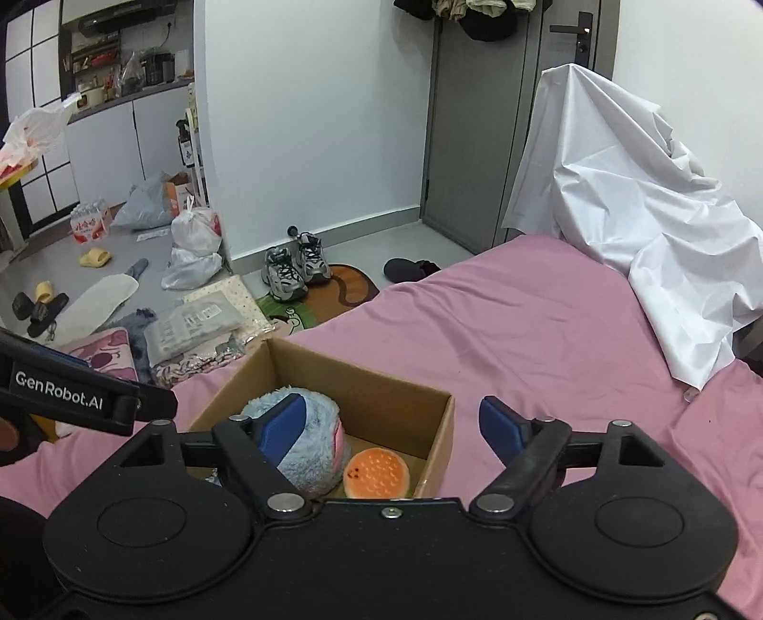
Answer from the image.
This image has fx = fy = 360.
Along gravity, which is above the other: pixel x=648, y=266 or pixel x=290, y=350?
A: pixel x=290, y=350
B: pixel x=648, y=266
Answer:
A: pixel x=290, y=350
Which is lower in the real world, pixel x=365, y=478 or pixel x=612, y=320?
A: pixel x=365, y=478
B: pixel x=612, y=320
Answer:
B: pixel x=612, y=320
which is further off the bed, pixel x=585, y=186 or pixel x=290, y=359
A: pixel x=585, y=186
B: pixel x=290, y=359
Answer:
A: pixel x=585, y=186
